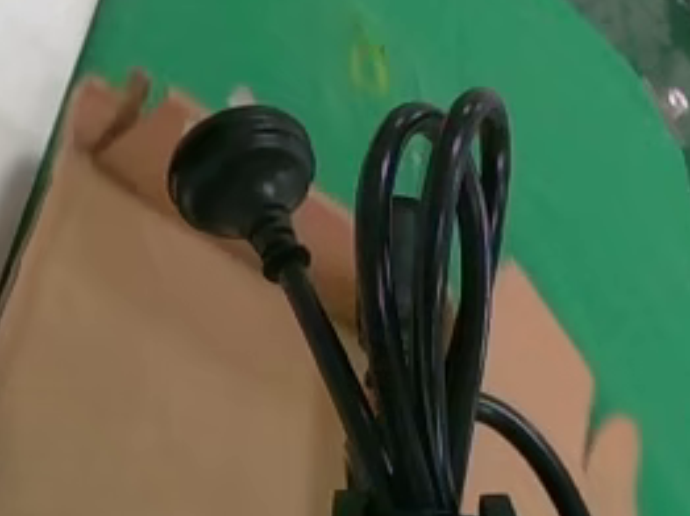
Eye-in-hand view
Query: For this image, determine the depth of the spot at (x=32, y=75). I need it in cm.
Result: 43.6 cm
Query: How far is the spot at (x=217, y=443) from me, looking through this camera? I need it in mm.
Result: 419 mm
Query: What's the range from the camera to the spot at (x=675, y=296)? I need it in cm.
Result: 81.8 cm
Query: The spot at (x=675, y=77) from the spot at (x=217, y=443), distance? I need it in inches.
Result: 144.1 in
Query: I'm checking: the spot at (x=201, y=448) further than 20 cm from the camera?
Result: Yes
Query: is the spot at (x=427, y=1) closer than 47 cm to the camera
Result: No
